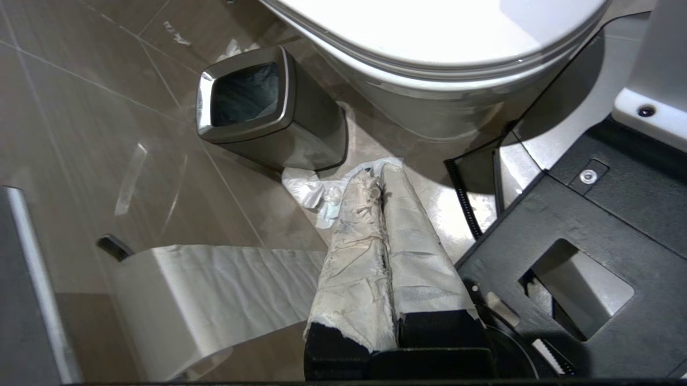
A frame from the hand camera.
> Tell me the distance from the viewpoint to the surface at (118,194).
The surface at (118,194) sits about 439 mm away.
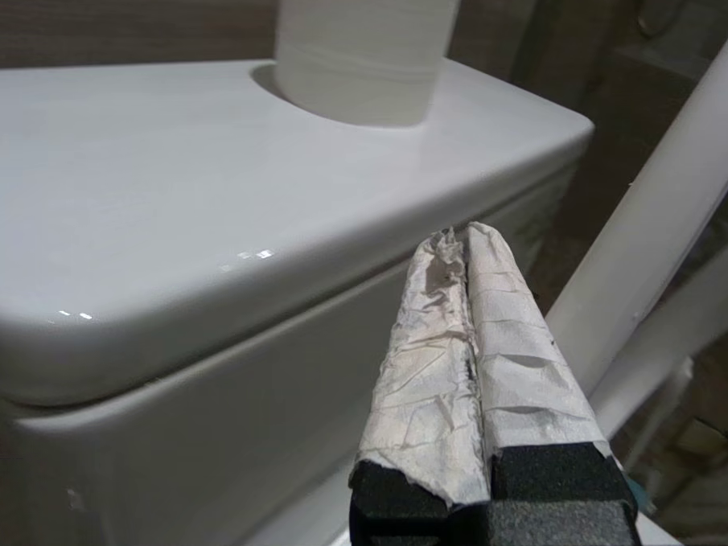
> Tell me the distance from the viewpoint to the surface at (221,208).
The surface at (221,208) sits about 188 mm away.
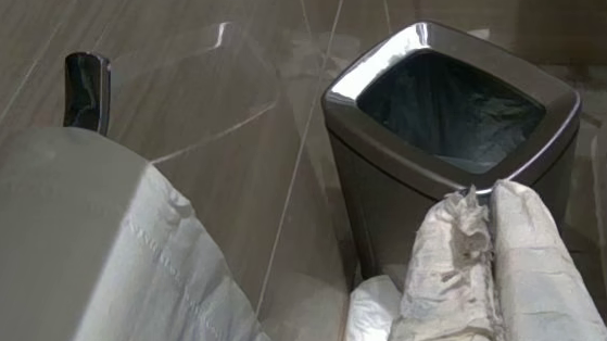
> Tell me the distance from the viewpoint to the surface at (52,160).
The surface at (52,160) sits about 230 mm away.
